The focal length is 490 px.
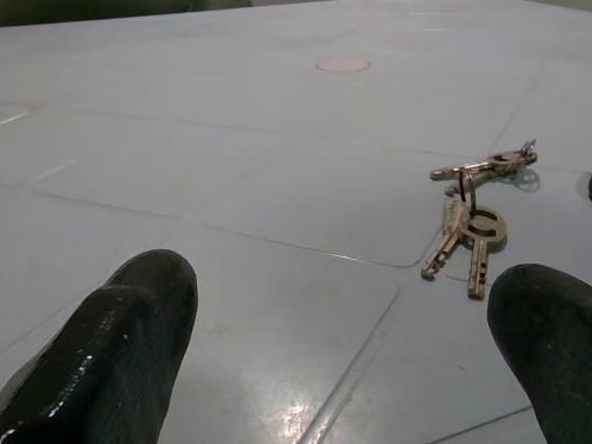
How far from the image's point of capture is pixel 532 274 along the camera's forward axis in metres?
0.09

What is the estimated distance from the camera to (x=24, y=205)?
25.9cm

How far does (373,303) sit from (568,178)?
0.471 feet

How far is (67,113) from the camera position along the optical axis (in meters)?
0.38

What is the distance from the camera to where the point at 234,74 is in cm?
45.7

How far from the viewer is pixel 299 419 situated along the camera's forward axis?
14.3cm

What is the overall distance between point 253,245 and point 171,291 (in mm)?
131

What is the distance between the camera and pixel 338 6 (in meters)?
0.75

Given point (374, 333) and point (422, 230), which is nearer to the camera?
point (374, 333)

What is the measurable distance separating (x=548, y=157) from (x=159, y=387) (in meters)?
0.26

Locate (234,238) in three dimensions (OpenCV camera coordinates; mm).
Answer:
(-29, 8, 224)

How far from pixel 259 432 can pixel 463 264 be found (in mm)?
109

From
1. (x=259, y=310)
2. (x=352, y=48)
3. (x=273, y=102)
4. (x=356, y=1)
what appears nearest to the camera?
(x=259, y=310)

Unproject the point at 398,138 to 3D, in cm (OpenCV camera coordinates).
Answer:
(6.5, -5.3, 30.9)

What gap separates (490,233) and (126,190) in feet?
0.62

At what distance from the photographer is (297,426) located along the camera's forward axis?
14.1 centimetres

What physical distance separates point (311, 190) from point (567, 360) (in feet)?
0.62

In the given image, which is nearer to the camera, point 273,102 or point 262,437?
point 262,437

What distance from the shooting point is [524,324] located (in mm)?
88

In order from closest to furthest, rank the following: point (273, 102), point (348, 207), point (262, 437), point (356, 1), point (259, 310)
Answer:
point (262, 437)
point (259, 310)
point (348, 207)
point (273, 102)
point (356, 1)

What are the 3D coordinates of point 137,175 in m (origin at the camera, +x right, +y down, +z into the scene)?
(-0.093, -0.027, 0.284)

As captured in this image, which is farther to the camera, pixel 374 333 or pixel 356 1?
pixel 356 1

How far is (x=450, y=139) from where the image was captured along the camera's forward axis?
302mm
